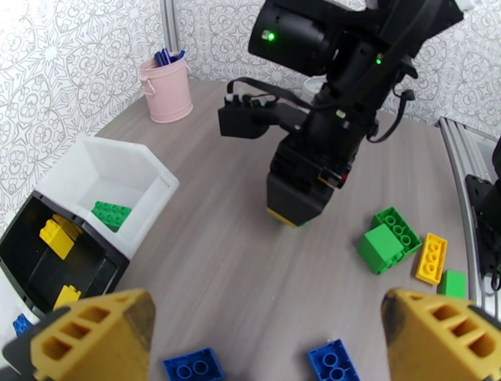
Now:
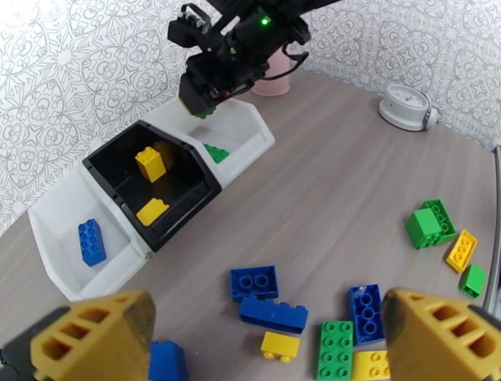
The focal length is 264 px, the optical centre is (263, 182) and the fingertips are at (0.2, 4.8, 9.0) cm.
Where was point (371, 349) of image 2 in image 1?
out of view
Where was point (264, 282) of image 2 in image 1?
[204, 369]
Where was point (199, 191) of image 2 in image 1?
[105, 271]
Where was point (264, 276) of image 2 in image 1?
[202, 361]
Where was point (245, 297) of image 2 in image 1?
out of view
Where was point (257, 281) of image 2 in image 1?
[195, 368]
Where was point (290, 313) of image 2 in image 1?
out of view
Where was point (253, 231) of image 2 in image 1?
[176, 304]
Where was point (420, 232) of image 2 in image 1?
[378, 257]
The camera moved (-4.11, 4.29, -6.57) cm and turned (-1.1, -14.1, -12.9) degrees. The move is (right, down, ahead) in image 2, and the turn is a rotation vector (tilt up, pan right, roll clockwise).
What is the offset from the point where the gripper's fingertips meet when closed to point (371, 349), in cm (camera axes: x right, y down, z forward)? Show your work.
In image 1: out of view, so can't triangulate
Estimated depth ≈ 20.8 cm
Right of the camera ≈ 11.2 cm
Down from the camera ≈ 17.2 cm
From the fingertips = (right, down, depth) − fingertips = (11.2, 17.2, 20.8) − (0.2, 4.8, 9.0) = (11.0, 12.4, 11.8) cm
Between the fingers? no
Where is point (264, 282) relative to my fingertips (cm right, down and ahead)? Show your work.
In image 1: (204, 369)
Lens distortion: too large to triangulate
Estimated depth ≈ 26.2 cm
Right of the camera ≈ 0.2 cm
Down from the camera ≈ 10.6 cm
From the fingertips = (right, down, depth) − fingertips = (0.2, 10.6, 26.2) − (0.2, 4.8, 9.0) = (0.0, 5.8, 17.2) cm
Between the fingers? no
